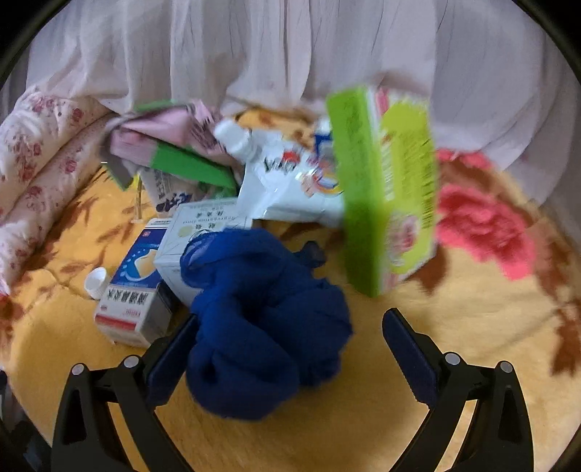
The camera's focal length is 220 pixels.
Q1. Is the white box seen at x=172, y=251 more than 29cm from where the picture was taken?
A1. No

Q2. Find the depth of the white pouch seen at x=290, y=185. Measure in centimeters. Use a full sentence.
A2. In camera coordinates, the white pouch seen at x=290, y=185 has a depth of 13.4cm.

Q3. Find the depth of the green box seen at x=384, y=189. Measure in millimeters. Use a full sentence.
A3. In this image, the depth of the green box seen at x=384, y=189 is roughly 119mm.

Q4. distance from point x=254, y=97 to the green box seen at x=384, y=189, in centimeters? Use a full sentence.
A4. Point x=254, y=97 and the green box seen at x=384, y=189 are 40.9cm apart.

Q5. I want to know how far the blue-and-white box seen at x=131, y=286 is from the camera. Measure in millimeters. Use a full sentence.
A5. In this image, the depth of the blue-and-white box seen at x=131, y=286 is roughly 124mm.

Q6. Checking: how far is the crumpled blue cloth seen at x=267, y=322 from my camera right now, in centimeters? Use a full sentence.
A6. From the lens, the crumpled blue cloth seen at x=267, y=322 is about 9.0cm away.

